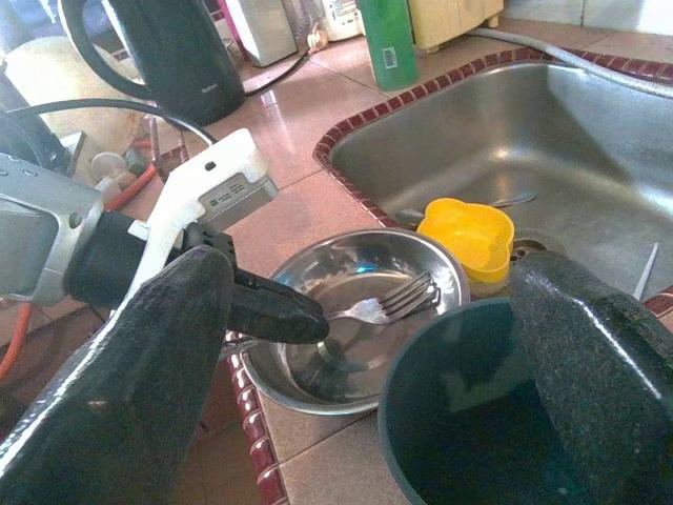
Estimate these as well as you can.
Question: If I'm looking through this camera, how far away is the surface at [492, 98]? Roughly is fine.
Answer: Approximately 588 millimeters.

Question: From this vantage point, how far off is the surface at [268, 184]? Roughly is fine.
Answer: Approximately 208 millimeters.

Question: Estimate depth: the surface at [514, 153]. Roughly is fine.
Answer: Approximately 616 millimeters.

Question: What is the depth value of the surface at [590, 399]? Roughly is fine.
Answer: Approximately 70 millimeters.

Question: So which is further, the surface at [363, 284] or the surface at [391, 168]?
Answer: The surface at [391, 168].

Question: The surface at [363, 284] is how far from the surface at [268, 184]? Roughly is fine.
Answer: Approximately 135 millimeters.

